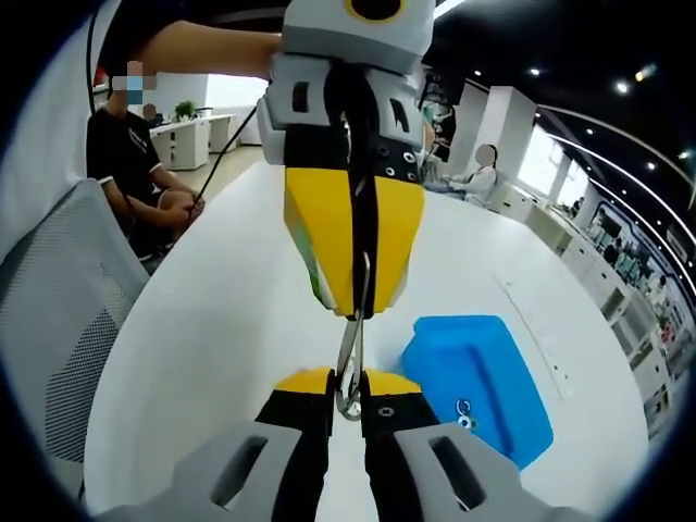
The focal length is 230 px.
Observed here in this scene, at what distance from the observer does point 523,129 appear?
2655 mm

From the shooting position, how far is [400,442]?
0.049 meters

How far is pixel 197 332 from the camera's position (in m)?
0.185

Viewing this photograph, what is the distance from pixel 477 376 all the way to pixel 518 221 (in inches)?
119.47

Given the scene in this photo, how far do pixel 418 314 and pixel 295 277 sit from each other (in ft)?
0.523

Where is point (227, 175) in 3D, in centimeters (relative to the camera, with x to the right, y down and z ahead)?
(-150.5, -111.2, 240.4)

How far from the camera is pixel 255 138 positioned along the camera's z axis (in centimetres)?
358.0

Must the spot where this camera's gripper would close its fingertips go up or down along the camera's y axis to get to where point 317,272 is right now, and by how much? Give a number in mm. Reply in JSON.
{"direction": "up", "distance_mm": 60}

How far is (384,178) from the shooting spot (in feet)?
0.266

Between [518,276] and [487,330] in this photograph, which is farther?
[518,276]

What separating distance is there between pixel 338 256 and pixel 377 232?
0.016 meters

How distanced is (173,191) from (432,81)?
6.313ft

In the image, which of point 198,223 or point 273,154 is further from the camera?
point 198,223

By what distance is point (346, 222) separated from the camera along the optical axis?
7.5 centimetres

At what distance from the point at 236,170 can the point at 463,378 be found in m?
3.208

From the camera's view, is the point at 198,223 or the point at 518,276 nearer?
the point at 198,223

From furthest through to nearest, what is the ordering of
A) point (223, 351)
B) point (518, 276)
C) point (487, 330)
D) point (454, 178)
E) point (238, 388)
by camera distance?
point (454, 178) → point (518, 276) → point (487, 330) → point (223, 351) → point (238, 388)

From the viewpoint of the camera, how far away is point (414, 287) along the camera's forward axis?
0.313m

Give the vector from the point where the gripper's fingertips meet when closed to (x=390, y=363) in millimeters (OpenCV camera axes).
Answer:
(37, 36, 87)

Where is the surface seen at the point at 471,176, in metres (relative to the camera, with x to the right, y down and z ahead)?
(1.188, -0.868, 1.902)

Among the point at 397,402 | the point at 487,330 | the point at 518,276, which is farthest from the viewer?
the point at 518,276

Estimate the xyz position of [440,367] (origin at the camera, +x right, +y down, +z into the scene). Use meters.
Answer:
(0.097, 0.108, 0.215)

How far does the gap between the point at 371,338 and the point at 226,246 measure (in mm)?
232

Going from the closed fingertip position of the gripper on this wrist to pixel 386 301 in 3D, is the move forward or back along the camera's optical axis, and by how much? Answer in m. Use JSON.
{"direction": "back", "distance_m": 0.049}

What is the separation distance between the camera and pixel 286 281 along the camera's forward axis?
0.887ft

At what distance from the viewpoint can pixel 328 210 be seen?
0.073 meters

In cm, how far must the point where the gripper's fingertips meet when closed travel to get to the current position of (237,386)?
11.2
